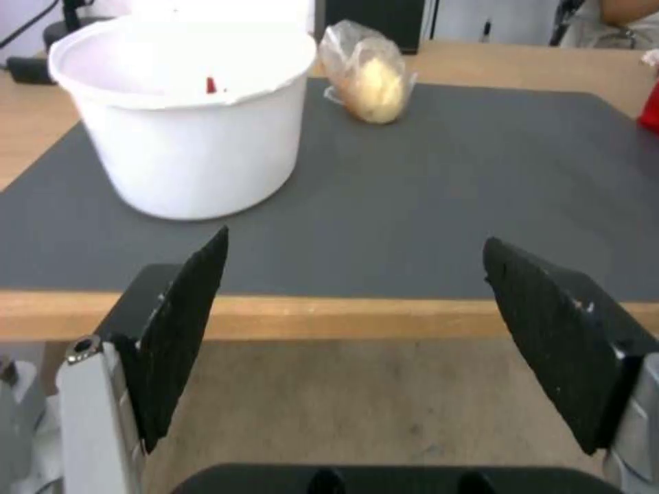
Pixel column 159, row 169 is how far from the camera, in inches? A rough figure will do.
10
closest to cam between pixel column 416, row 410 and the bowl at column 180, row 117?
bowl at column 180, row 117
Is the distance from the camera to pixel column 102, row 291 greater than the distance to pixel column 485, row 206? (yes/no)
No
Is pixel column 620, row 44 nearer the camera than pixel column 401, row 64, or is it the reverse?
pixel column 401, row 64
